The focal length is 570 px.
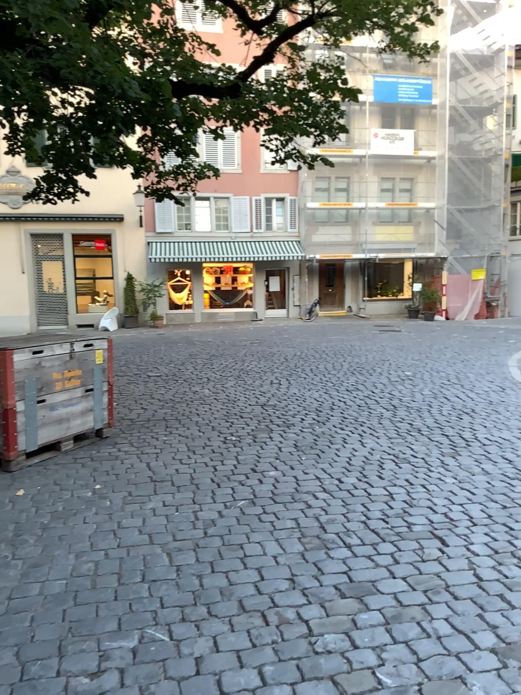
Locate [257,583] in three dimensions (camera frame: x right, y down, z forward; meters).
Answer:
(-0.01, 1.16, 2.73)

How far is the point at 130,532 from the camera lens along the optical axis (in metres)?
3.30

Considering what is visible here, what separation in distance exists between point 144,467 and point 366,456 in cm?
180

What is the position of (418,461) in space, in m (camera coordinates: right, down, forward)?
(1.26, 0.97, 4.59)

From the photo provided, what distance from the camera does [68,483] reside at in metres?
4.10

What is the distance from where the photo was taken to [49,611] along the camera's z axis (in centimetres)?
252

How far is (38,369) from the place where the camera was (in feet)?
15.3

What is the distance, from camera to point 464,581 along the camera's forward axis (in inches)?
108

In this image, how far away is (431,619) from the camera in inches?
96.1

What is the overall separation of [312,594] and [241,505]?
3.76ft

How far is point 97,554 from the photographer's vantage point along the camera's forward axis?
3.04m

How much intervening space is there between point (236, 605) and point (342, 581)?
540mm

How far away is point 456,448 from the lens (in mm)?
4906

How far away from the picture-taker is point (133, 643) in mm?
2287

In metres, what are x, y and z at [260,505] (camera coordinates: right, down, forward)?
(0.01, 1.07, 3.72)

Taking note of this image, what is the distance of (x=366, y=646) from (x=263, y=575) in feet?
2.24
